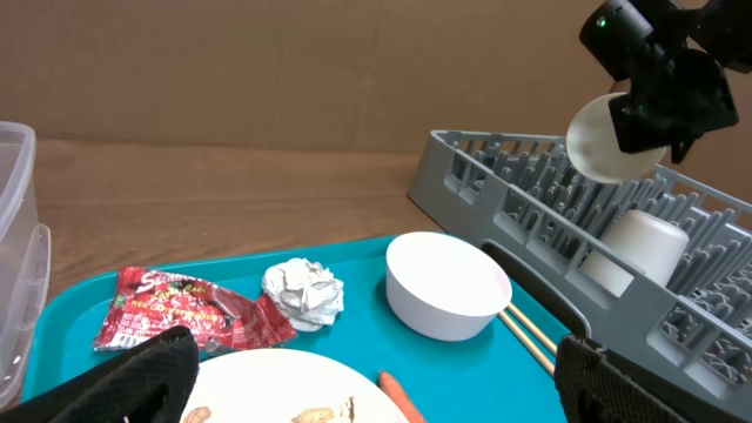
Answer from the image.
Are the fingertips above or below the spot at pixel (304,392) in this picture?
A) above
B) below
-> A
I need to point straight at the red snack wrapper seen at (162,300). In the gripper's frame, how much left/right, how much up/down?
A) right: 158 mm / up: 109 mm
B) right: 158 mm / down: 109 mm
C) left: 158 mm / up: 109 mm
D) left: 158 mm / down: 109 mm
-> D
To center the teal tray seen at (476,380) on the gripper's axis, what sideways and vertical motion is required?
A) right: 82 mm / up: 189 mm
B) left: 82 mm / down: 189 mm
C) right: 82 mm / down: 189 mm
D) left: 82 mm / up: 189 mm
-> C
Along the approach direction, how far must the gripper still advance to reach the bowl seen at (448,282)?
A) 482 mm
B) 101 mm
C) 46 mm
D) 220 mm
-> D
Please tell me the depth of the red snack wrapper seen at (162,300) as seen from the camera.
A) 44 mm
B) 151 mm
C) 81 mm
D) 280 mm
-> D
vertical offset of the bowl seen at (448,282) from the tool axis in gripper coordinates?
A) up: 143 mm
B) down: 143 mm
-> B
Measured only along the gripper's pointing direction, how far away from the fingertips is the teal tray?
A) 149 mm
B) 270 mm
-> A
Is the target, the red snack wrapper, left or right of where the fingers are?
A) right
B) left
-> B
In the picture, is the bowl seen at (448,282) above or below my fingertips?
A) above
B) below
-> A
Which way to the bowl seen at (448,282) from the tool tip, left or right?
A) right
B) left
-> A
